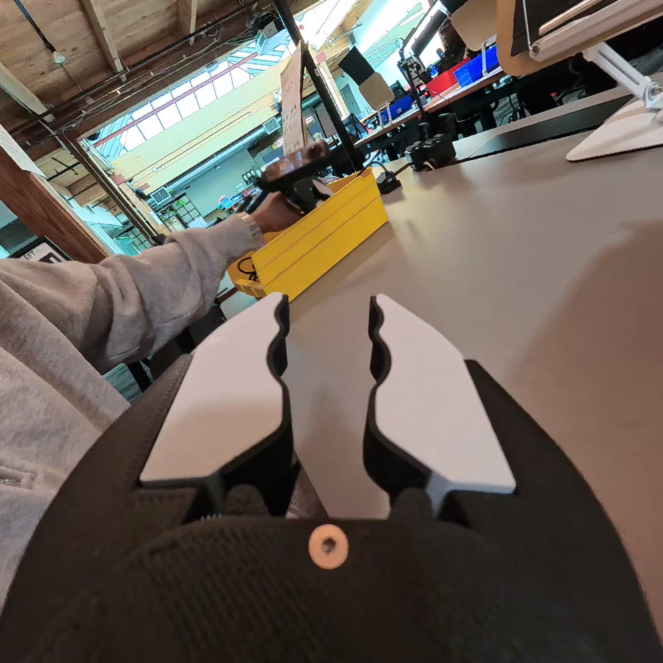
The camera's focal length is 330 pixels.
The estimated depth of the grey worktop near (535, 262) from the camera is 30.4 cm.
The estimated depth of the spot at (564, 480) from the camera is 6.6 cm.
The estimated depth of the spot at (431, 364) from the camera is 9.4 cm.
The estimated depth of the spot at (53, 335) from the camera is 33.3 cm.
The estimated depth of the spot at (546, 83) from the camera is 167.2 cm.
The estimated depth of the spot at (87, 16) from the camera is 372.2 cm.
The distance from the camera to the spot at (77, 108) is 478.5 cm.
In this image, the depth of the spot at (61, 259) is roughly 150.5 cm.
